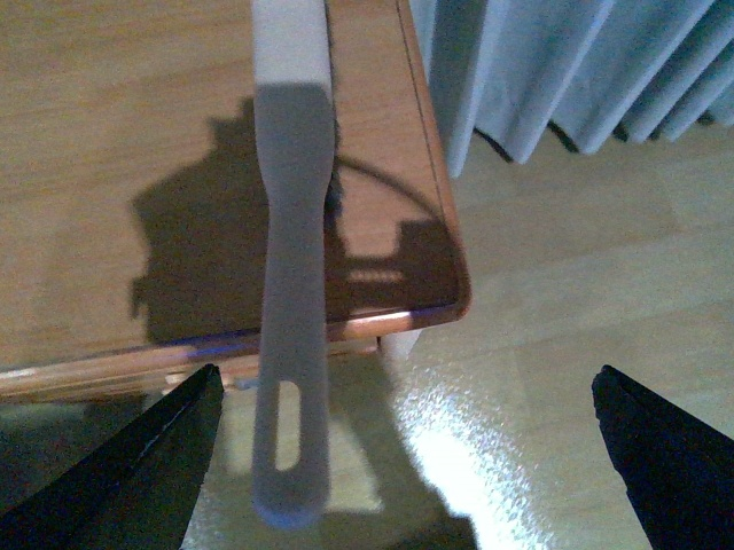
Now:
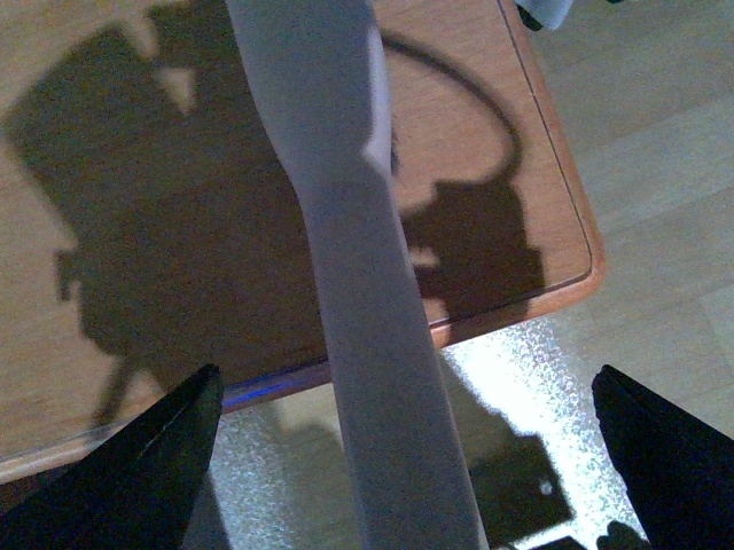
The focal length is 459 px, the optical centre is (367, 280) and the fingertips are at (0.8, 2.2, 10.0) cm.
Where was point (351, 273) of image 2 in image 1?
[286, 246]
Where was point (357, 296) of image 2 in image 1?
[283, 261]
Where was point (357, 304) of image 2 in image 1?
[282, 265]
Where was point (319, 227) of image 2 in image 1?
[275, 216]
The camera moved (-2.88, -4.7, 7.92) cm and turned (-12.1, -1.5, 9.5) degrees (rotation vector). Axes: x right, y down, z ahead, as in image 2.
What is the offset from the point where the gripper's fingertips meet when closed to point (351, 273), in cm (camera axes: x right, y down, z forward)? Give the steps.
Match in image 1: (286, 246)
Lens distortion: small
Corrected for the turn = (286, 246) rotated by (12.1, 1.5, -9.5) degrees = (283, 160)
Shift in y = 160 - 273 = -113 px
Pixels from centre = 160 - 280 = -120 px
Depth = (focal length * move down - pixels from centre * move ahead) / shift = (459 * (-4.7) - (-120) * 7.92) / (-113) = (-2157.3 - (-950.4)) / (-113) = -1206.9 / (-113) = 10.7 cm
Right of the camera = (x - centre x) * depth / focal length = (351 - 367) * 10.7 / 459 = -0.4 cm
Down from the camera = (y - centre y) * depth / focal length = (273 - 280) * 10.7 / 459 = -0.2 cm
Offset = (right, down, depth) - fingertips = (-0.4, -0.2, 10.7) - (0.8, 2.2, 10.0) = (-1.2, -2.4, 0.7) cm
If I closed now, would that point be between the fingertips? no
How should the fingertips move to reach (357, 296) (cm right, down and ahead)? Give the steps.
Match in image 1: (283, 261)
Lens distortion: small
Corrected for the turn = (283, 261) rotated by (12.1, 1.5, -9.5) degrees = (283, 176)
Shift in y = 176 - 296 = -120 px
Pixels from centre = 176 - 280 = -104 px
Depth = (focal length * move down - pixels from centre * move ahead) / shift = (459 * (-4.7) - (-104) * 7.92) / (-120) = (-2157.3 - (-823.68)) / (-120) = -1333.62 / (-120) = 11.1 cm
Right of the camera = (x - centre x) * depth / focal length = (357 - 367) * 11.1 / 459 = -0.2 cm
Down from the camera = (y - centre y) * depth / focal length = (296 - 280) * 11.1 / 459 = 0.4 cm
Offset = (right, down, depth) - fingertips = (-0.2, 0.4, 11.1) - (0.8, 2.2, 10.0) = (-1.0, -1.8, 1.1) cm
If I closed now, would that point be between the fingertips? no
